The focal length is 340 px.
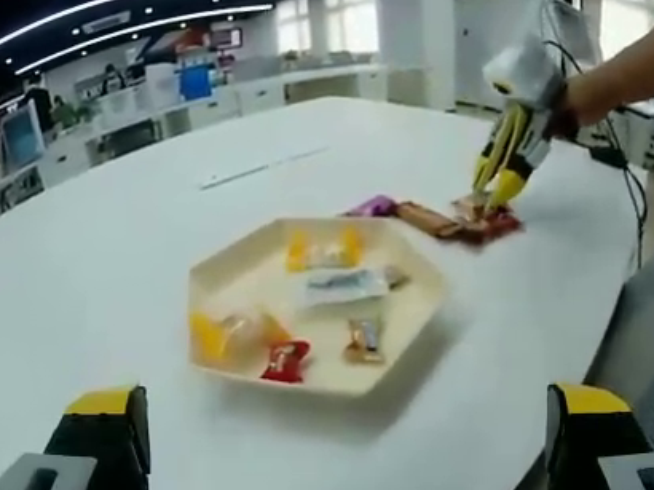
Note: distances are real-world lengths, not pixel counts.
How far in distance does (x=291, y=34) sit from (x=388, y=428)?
21.737 feet

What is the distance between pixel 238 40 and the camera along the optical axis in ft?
14.809

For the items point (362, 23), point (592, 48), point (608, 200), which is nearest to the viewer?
point (608, 200)

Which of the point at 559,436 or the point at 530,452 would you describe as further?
the point at 530,452

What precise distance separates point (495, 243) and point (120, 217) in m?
0.570

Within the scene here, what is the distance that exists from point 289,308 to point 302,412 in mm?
96

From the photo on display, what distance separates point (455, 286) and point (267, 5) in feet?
23.115

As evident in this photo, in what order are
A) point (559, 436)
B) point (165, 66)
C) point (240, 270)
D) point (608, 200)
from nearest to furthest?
point (559, 436), point (240, 270), point (608, 200), point (165, 66)

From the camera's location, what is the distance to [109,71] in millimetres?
4337

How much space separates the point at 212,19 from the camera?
202.56 inches

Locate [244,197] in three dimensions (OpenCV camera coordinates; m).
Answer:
(-0.127, -0.074, 0.507)

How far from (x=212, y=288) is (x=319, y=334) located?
4.53 inches

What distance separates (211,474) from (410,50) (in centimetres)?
466.0

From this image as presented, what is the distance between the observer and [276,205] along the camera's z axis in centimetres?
47.1

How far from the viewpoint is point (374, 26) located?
4.629 meters

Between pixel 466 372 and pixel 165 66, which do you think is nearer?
pixel 466 372

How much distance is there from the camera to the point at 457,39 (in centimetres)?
410.6

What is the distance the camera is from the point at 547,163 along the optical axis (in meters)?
0.541

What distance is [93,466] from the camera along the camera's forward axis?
0.052 meters

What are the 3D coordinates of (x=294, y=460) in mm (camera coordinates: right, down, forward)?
(-21, 128, 171)

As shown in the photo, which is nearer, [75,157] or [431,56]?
[75,157]

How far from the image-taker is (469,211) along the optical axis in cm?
36.6

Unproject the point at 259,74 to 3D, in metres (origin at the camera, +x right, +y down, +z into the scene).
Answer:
(-0.860, -2.122, 3.769)
